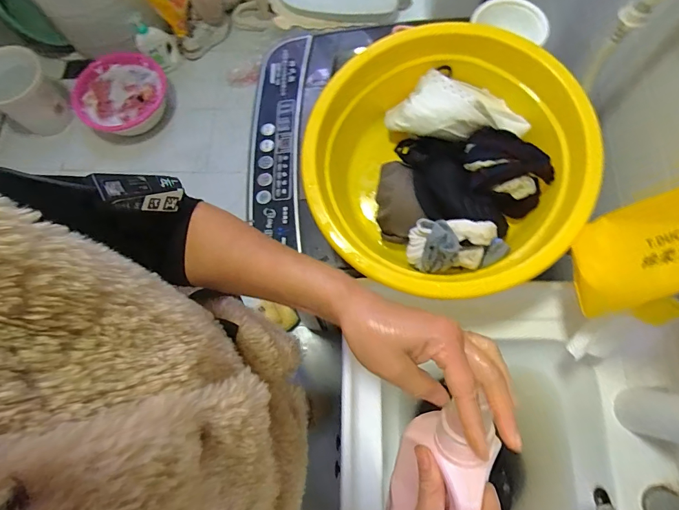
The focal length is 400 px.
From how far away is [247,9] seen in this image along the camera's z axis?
1715 millimetres

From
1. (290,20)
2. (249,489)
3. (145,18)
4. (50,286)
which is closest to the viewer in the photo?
(50,286)

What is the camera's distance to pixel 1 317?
19.1 centimetres

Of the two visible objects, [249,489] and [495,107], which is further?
[495,107]

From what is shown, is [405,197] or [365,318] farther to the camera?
[405,197]

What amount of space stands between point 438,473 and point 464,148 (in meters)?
0.405

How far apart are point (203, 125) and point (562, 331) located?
1572 millimetres

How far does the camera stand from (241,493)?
10.74 inches

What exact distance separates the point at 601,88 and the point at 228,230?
738mm

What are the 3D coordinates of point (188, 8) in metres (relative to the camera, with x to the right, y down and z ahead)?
(-0.608, -0.991, 1.596)

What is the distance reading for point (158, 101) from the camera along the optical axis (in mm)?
1520

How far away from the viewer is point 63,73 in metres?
1.706

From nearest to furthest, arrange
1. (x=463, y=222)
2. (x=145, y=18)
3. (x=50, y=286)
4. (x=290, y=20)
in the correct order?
(x=50, y=286)
(x=463, y=222)
(x=290, y=20)
(x=145, y=18)

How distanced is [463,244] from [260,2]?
67.39 inches

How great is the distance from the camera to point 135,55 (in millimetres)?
1568

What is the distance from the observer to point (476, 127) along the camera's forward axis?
527 millimetres

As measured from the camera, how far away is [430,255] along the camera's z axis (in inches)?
18.97

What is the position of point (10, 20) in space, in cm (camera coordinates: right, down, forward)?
(-124.2, -88.5, 149.6)

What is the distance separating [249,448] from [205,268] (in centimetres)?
15.8

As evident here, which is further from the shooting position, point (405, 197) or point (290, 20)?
point (290, 20)

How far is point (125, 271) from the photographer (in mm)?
255

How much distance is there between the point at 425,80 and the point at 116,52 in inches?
59.79

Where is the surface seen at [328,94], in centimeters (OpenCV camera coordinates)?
(-1.4, -21.8, 53.8)
